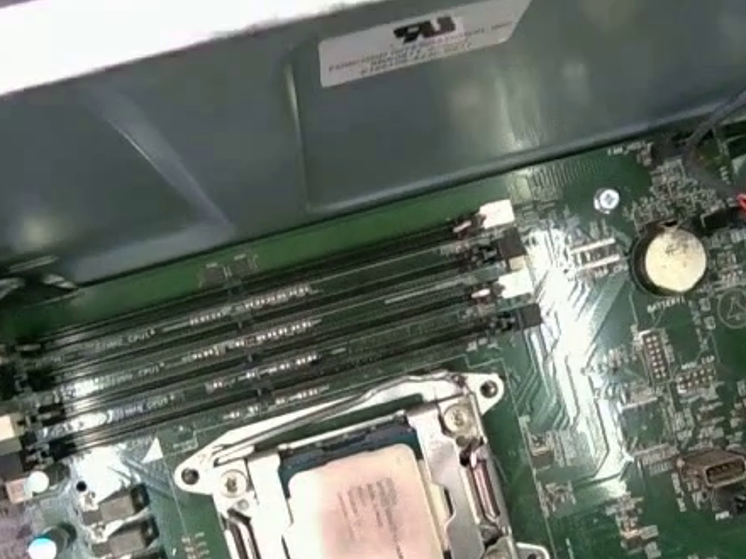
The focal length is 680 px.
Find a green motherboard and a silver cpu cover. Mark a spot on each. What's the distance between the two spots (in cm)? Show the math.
Green motherboard: at (641, 429), depth ≈ 21.3 cm
Silver cpu cover: at (355, 497), depth ≈ 19.8 cm
Difference across the image ≈ 9.2 cm
Depth difference = 21.3 − 19.8 = 1.5 cm
Total distance = √(difference across the image² + depth difference²) = √(9.2² + 1.5²) = 9.3 cm
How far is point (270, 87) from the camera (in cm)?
9.8
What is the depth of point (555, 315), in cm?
20.9
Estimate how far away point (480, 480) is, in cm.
20.2
